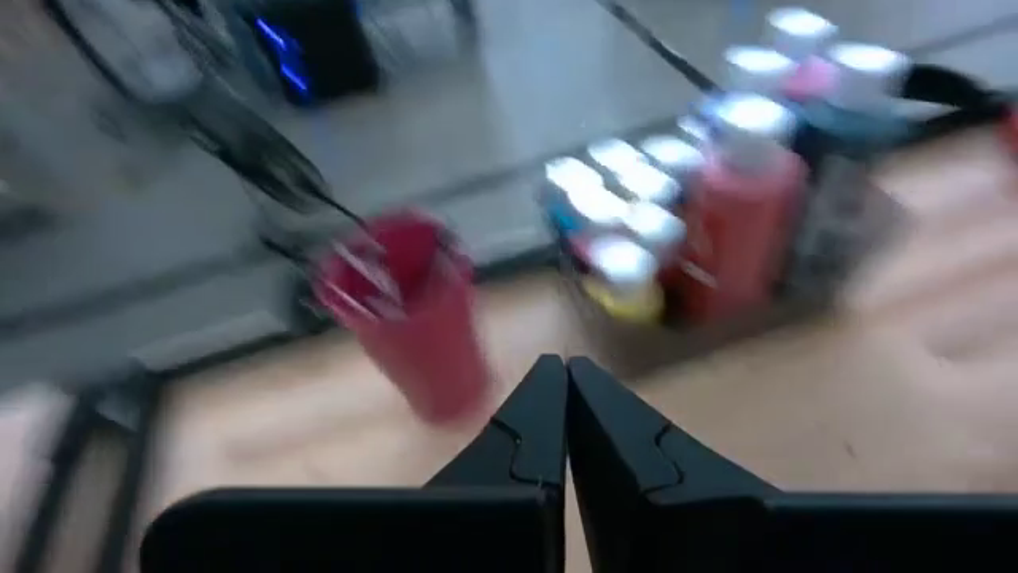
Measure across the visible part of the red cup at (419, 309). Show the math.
Physical size ≈ 12.4 cm
Edges: (358, 238), (487, 387)
Apparent size = √((487 - 358)² + (387 - 238)²) = 197 px
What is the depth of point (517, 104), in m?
2.250
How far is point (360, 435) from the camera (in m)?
0.356
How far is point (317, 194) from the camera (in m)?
1.593
